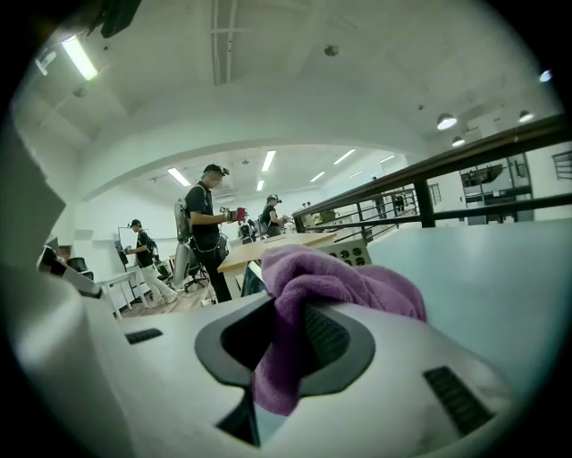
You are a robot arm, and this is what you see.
Does point (349, 129) appear deeper in the image than point (281, 325)? (yes/no)
Answer:
yes
Does the purple cloth at (336, 287) appear deeper in the image than point (218, 236)? (yes/no)
Answer:
no
Does point (252, 131) appear deeper in the image than point (210, 255)? (yes/no)
Answer:
yes
Based on this photo, what's the distance between point (218, 236) and the purple cloth at (336, 287)? [meters] Reply in plain English.
Answer:
The actual distance between point (218, 236) and the purple cloth at (336, 287) is close to 1.30 metres.
Guess how far point (184, 127) is from the lens. [meters] Reply in plain English.
Answer:
Relative to the camera, point (184, 127) sits at a depth of 1.36 metres.
Distance, point (184, 127) to point (252, 131)? [meters] Reply in plain English.
Answer:
Taking depth into account, point (184, 127) and point (252, 131) are 0.99 metres apart.
In this picture, how far from the camera is point (209, 185)? [meters] Reply in plain English.
Answer:
Point (209, 185) is at a depth of 1.23 metres.
Estimate the real-world distance between point (281, 325) and point (210, 255). [meters] Reply in plain English.
Answer:
Straight-line distance, point (281, 325) to point (210, 255): 1.23 metres.
